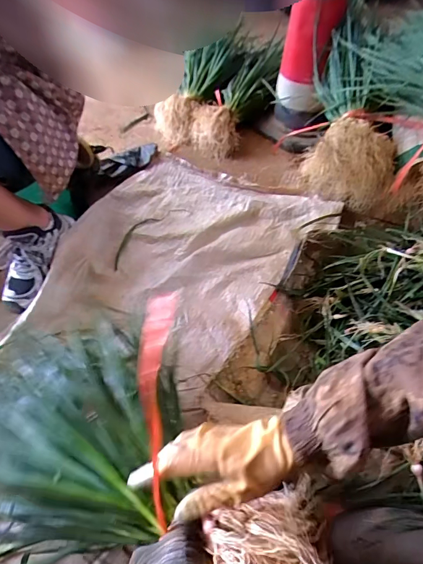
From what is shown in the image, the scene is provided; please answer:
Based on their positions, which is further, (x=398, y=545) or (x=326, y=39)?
(x=326, y=39)

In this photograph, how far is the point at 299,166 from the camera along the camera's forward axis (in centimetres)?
99.4

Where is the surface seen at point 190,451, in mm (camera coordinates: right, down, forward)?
(-20, 164, 353)

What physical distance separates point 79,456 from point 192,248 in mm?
545

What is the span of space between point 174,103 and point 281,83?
275mm

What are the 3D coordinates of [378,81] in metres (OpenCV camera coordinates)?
(0.353, -0.420, 0.806)

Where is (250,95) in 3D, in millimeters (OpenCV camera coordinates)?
(106, -495, 1040)

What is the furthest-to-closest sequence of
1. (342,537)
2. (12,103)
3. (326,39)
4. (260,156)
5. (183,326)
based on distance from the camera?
(260,156) > (326,39) > (183,326) > (12,103) > (342,537)

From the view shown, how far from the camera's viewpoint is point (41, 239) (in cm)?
77.0

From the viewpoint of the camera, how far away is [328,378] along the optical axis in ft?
1.17

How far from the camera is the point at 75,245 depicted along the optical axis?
0.82 meters

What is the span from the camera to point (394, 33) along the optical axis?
32.49 inches

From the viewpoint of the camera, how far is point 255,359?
0.66 m

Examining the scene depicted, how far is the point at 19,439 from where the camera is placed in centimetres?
43.7

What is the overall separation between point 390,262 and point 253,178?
463 mm

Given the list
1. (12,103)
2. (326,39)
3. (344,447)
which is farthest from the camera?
(326,39)

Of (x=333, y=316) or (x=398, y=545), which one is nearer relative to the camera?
(x=398, y=545)

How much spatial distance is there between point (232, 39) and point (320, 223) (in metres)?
0.55

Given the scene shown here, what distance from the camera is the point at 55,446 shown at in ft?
1.42

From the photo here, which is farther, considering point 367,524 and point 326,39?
point 326,39

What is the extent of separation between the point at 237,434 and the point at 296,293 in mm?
430

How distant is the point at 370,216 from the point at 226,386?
21.68 inches

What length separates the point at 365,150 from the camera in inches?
30.53
